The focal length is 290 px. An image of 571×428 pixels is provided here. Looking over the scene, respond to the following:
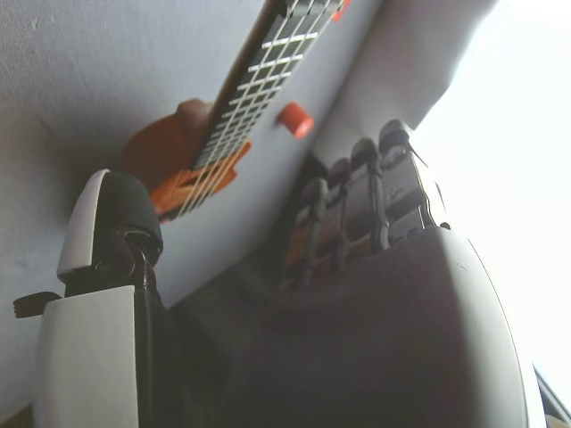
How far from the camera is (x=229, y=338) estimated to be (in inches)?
27.15

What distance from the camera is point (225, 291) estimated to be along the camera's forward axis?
28.62 inches

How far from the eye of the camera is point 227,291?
28.68 inches

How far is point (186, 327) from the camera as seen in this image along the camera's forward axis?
26.56 inches

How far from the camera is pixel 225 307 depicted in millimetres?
713

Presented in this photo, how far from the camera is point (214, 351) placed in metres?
0.671

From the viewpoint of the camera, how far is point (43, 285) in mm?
295

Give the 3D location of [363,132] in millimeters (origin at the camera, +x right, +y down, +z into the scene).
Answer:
(90, -147, 454)

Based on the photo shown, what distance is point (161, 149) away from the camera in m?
0.176

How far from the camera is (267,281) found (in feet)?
2.525
